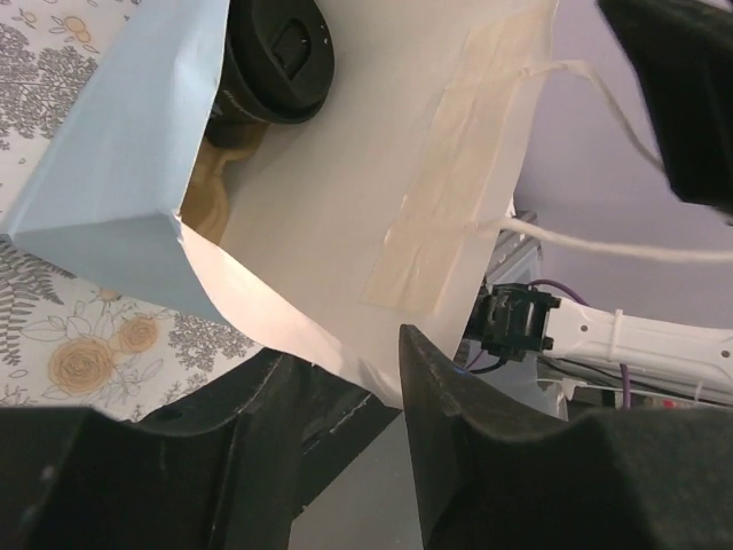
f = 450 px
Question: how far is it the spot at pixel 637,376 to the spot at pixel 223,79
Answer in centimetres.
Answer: approx. 77.7 cm

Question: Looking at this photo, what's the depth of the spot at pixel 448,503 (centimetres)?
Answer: approx. 7.2 cm

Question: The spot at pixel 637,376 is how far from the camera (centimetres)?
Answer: approx. 73.9 cm

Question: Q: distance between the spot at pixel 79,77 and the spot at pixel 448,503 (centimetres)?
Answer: approx. 34.7 cm

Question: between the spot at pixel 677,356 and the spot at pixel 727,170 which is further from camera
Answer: the spot at pixel 677,356

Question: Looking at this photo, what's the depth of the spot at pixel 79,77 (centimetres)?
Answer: approx. 29.7 cm

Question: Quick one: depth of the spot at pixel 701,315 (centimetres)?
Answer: approx. 66.9 cm

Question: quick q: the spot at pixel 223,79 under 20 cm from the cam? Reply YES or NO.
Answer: NO

